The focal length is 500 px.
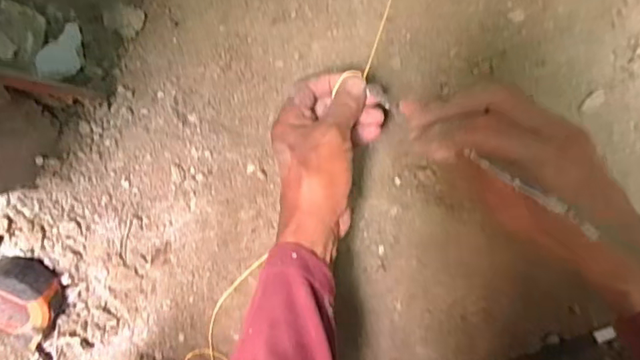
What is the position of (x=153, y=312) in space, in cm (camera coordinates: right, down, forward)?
(-16.8, 13.3, 49.8)

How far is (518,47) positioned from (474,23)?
0.151ft

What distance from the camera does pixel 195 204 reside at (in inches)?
19.24

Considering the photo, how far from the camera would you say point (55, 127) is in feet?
1.52

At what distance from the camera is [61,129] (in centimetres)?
47.0

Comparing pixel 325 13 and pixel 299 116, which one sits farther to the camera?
pixel 325 13

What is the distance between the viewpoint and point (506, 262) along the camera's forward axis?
471 millimetres

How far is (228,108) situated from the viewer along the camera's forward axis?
1.661 feet

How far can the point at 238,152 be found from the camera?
48.8 cm

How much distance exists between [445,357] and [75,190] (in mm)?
386

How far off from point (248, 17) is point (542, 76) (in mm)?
288

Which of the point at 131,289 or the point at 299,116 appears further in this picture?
the point at 131,289

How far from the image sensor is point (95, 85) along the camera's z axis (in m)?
0.50

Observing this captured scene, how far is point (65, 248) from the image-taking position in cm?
49.3

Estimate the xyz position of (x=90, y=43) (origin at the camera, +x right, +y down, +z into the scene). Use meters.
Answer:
(-0.243, -0.144, 0.502)

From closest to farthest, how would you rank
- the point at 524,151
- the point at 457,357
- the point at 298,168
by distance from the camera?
the point at 524,151 < the point at 298,168 < the point at 457,357

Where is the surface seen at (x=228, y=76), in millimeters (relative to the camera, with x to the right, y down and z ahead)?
(-95, -107, 506)

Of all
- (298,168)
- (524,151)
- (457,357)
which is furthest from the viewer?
(457,357)

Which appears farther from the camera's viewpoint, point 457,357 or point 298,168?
point 457,357

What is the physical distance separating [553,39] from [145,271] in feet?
1.47

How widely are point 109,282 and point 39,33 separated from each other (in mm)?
274

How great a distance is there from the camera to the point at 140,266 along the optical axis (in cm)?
49.1

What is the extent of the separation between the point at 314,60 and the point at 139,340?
0.34 meters
